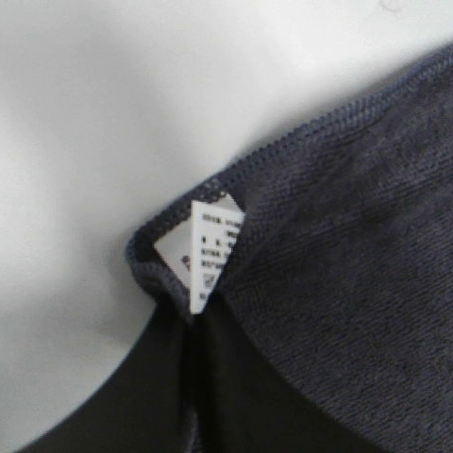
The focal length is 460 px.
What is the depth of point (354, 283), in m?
0.136
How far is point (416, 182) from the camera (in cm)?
13.8
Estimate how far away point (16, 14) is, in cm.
11.9
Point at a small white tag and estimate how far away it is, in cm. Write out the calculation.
Location: (175, 247)
Endpoints: (167, 233), (226, 260)
Apparent span = √((226 - 167)² + (260 - 233)²) = 65 px
True span ≈ 1.7 cm
Distance = focal length × true span / apparent span = 460 × 1.7 / 65 = 12.0 cm
